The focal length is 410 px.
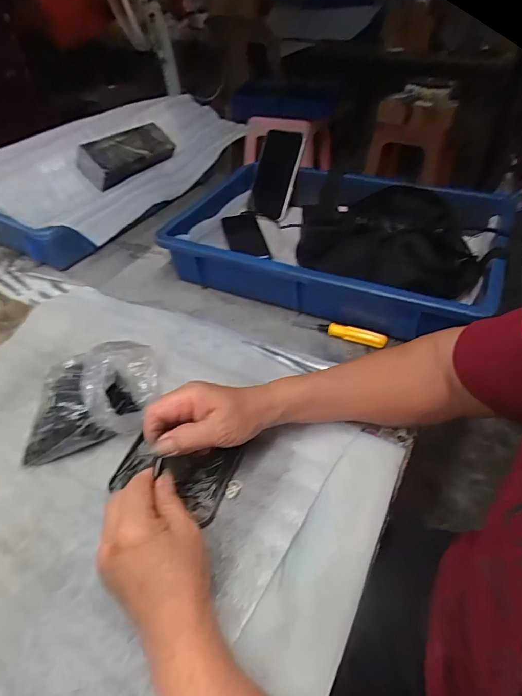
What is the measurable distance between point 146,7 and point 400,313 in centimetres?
191.4

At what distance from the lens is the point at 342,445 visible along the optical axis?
388mm

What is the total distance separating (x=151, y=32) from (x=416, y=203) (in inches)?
69.30

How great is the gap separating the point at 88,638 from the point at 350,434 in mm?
263

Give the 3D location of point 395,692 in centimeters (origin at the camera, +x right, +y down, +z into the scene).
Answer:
(17.1, 43.7, 52.1)

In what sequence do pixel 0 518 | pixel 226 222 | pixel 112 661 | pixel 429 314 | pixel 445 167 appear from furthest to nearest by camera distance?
pixel 445 167 > pixel 226 222 > pixel 429 314 > pixel 0 518 > pixel 112 661

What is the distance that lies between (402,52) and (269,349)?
169.8cm

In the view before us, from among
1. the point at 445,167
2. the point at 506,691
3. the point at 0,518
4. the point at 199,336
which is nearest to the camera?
the point at 506,691

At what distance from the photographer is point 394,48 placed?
1574mm

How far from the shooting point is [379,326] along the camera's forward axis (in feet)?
1.628

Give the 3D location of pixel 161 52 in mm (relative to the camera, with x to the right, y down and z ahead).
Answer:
(-451, -1338, 1860)

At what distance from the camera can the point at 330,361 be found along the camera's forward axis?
478 mm

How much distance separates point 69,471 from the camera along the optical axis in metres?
0.390

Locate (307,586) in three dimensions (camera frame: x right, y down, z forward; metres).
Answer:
(0.034, 0.177, 0.305)

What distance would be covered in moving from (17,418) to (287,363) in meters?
0.296

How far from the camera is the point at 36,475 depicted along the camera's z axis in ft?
1.273

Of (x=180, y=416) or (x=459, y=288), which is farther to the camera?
(x=459, y=288)

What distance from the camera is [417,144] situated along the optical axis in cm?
157.4

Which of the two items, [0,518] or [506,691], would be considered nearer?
[506,691]

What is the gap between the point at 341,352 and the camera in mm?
490

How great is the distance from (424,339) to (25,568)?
0.398 metres

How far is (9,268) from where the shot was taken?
2.096ft
